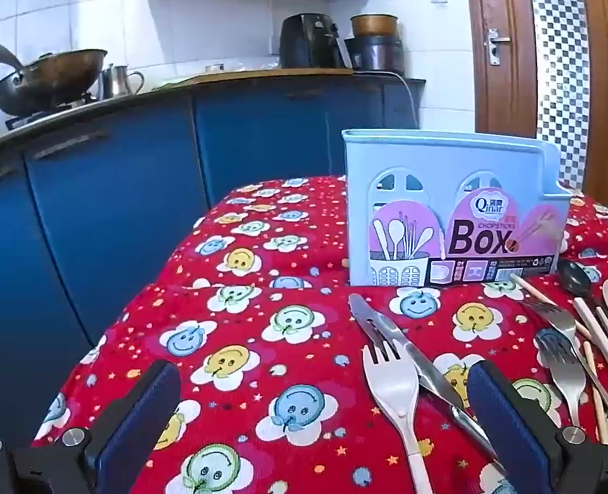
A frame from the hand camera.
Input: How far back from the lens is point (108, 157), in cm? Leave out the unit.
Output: 56.4
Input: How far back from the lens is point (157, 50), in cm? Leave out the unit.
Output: 100.7
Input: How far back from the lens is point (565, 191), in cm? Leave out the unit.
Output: 22.5
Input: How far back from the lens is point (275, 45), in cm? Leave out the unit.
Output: 139.7
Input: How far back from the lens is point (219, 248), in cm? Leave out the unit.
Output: 33.3
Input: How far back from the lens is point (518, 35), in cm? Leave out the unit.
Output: 105.9
